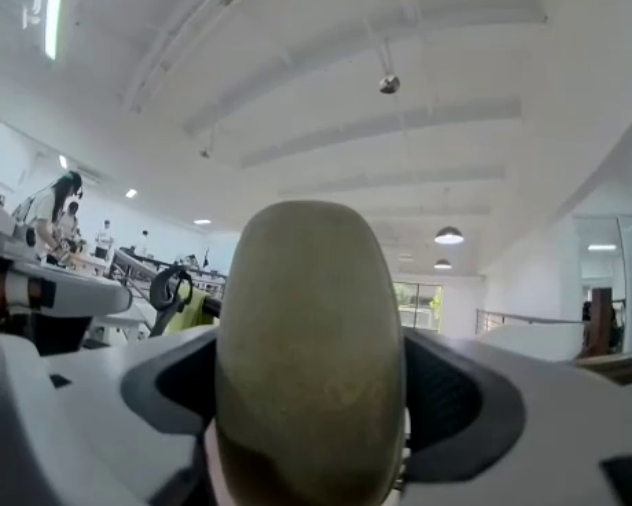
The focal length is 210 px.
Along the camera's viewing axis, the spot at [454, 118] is 7.7 ft out.
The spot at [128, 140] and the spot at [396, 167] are 19.5 ft apart.
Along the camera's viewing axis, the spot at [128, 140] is 10.7 ft out.
